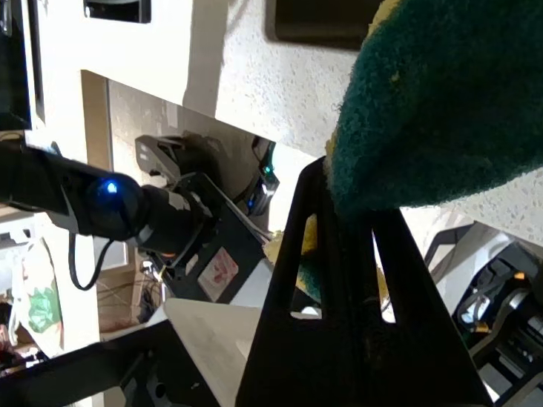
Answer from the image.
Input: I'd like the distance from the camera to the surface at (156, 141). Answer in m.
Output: The camera is separated from the surface at (156, 141) by 2.446 metres.
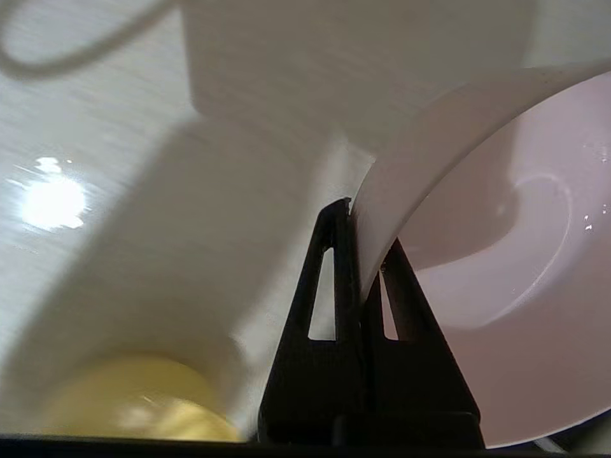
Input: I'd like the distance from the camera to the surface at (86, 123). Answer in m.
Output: The camera is separated from the surface at (86, 123) by 0.209 metres.
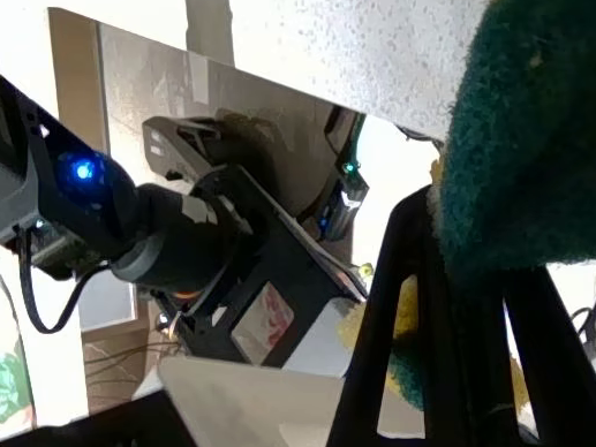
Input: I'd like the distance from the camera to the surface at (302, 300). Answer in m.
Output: The camera is separated from the surface at (302, 300) by 0.593 metres.
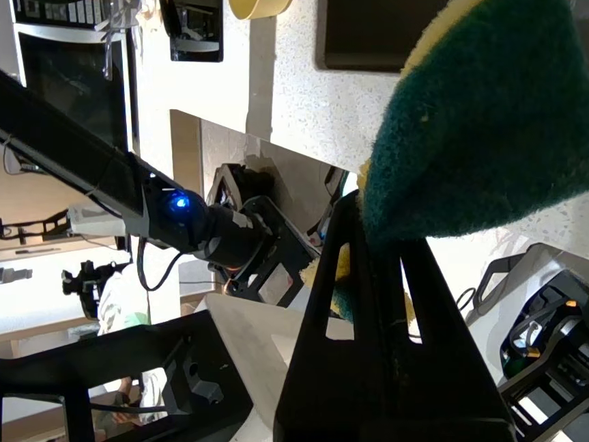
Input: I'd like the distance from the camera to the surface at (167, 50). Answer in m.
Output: The camera is separated from the surface at (167, 50) by 1.041 metres.
